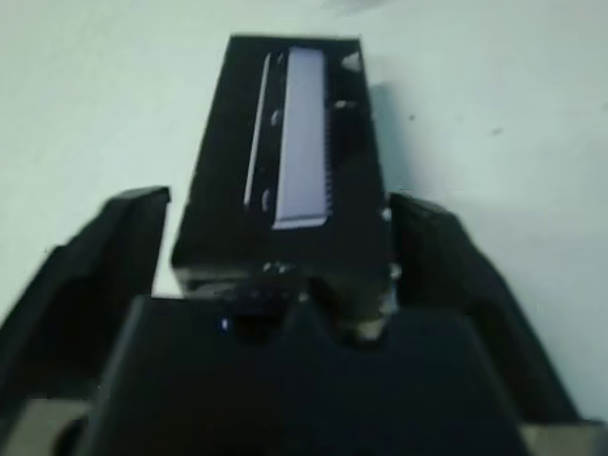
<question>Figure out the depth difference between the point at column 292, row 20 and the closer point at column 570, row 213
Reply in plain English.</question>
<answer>The difference in camera distance, the point at column 292, row 20 minus the point at column 570, row 213, is 3.8 inches.</answer>
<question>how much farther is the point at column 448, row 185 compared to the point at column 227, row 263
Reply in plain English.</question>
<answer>The camera's distance to the point at column 448, row 185 is greater than its distance to the point at column 227, row 263 by 2.3 inches.</answer>
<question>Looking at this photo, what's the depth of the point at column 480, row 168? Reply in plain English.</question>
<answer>From where the picture was taken, the point at column 480, row 168 is about 6.0 inches away.</answer>
